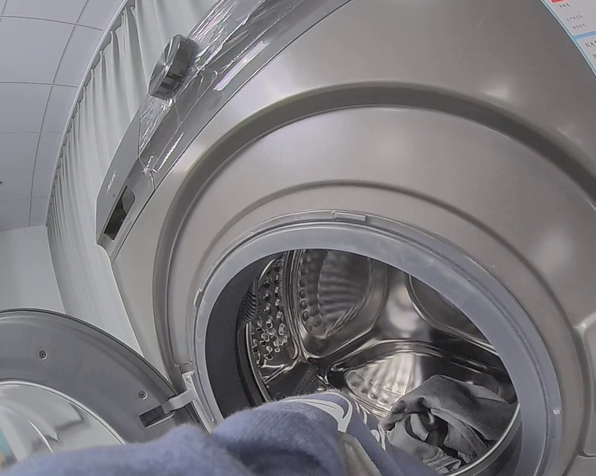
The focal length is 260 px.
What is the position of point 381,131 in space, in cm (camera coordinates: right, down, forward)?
(4.4, -5.9, 13.8)

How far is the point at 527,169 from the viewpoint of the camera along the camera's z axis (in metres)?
0.098

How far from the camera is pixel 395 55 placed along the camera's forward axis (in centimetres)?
12.5

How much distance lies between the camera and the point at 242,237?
201 millimetres

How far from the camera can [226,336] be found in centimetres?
26.5

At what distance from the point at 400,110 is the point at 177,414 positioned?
0.354 metres

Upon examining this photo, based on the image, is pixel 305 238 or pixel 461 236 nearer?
pixel 461 236

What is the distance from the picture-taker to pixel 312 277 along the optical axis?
1.711 feet

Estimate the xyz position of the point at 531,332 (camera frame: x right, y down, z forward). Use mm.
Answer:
(115, 41, 96)

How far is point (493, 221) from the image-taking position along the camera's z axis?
0.111 meters

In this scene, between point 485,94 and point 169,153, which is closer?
point 485,94

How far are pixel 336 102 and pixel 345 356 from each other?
1.523 ft

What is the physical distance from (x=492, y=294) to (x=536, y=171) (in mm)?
63

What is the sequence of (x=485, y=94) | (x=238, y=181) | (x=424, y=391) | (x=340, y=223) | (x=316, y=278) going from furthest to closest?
(x=316, y=278), (x=424, y=391), (x=238, y=181), (x=340, y=223), (x=485, y=94)

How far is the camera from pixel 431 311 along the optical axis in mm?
384

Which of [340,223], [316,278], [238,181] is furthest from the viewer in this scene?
[316,278]

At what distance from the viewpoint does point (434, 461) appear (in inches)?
8.41

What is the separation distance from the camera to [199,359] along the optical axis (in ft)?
0.810

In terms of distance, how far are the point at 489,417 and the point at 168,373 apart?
1.269 feet

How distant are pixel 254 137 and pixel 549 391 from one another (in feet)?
0.776

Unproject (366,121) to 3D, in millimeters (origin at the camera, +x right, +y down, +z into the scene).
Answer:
(36, -66, 142)

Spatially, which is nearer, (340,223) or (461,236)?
(461,236)

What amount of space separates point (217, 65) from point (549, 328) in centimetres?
27.5
